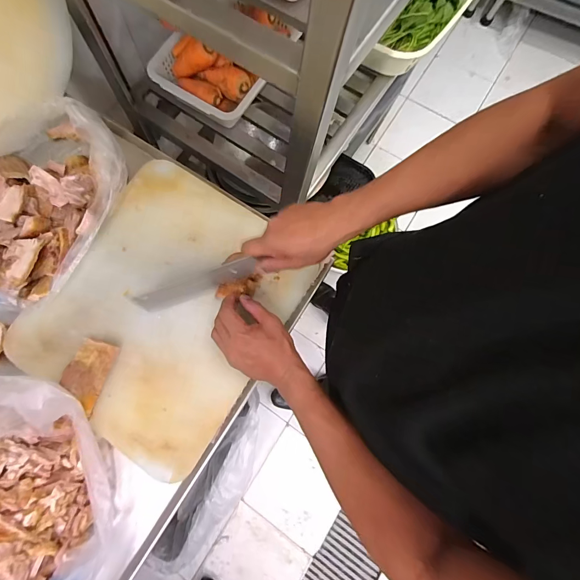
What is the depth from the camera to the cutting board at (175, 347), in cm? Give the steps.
Edges: (264, 222), (94, 430)
True span across the view ≈ 40.9 cm
Span in the image = √((264 - 94)² + (430 - 222)²) = 269 px
Focal length ≈ 340 px
Distance from the camera = focal length × true span / span in the image = 340 × 40.9 / 269 = 51.7 cm
